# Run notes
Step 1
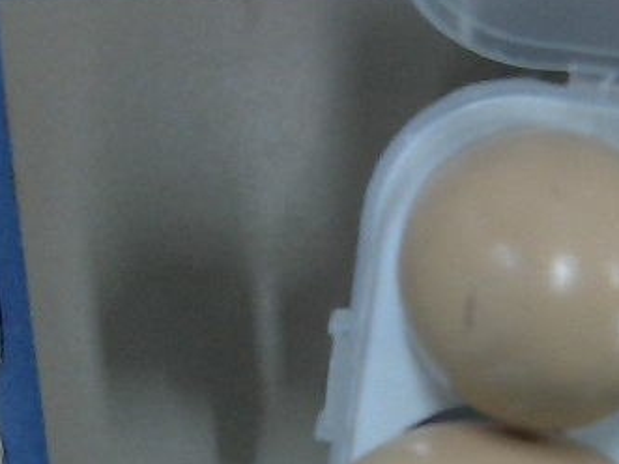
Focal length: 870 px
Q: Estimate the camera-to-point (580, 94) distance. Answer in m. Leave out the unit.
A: 0.127
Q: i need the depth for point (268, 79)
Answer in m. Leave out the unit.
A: 0.164
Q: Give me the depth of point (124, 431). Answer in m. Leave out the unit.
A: 0.181
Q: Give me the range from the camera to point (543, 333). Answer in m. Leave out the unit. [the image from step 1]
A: 0.108
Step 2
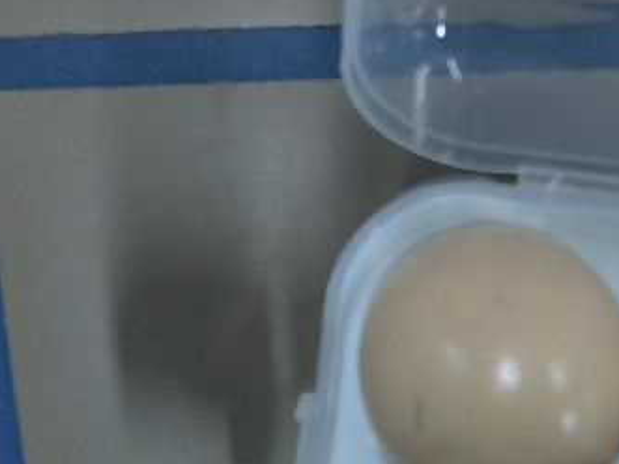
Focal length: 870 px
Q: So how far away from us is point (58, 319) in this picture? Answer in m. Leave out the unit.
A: 0.179
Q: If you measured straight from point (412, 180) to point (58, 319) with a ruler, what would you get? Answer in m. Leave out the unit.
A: 0.077
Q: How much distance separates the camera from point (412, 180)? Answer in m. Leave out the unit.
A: 0.167
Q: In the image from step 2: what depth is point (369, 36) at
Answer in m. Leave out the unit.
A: 0.163
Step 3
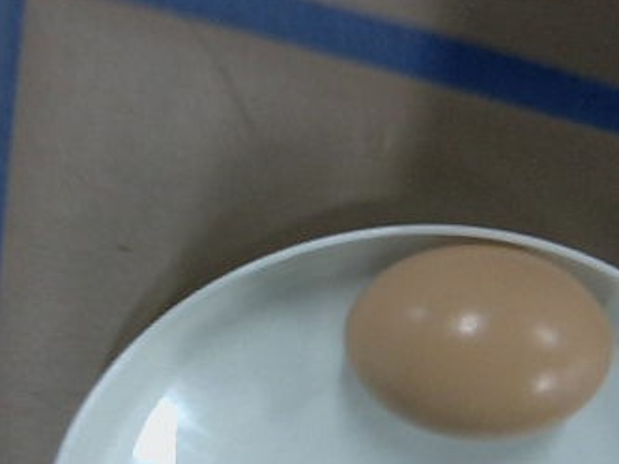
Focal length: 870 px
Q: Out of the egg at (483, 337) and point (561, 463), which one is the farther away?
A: point (561, 463)
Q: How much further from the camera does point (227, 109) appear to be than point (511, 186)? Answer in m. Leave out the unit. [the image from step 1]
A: 0.054
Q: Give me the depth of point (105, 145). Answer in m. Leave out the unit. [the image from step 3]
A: 0.195
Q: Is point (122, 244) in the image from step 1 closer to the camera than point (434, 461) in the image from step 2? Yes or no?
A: no
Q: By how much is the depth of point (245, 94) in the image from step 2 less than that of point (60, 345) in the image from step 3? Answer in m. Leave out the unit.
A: 0.042
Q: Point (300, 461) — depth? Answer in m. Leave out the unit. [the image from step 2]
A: 0.176
